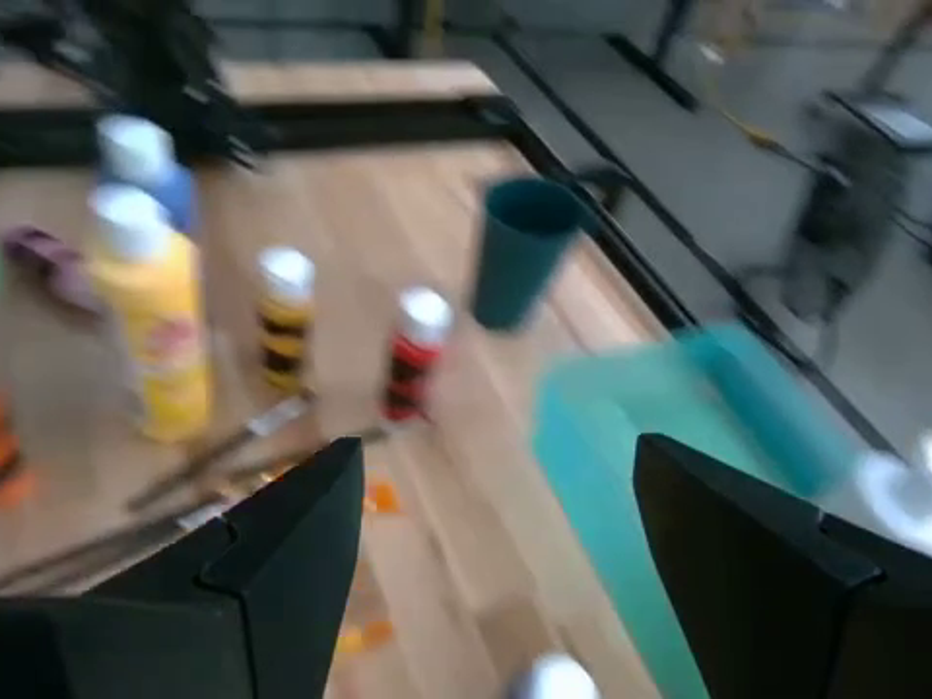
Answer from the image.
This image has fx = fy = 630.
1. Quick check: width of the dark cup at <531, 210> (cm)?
6.0cm.
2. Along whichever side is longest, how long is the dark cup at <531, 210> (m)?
0.111m.
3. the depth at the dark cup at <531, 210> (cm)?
49.6cm.
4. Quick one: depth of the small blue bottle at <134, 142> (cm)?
32.5cm.
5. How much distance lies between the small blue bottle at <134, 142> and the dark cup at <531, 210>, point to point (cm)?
28.4cm.
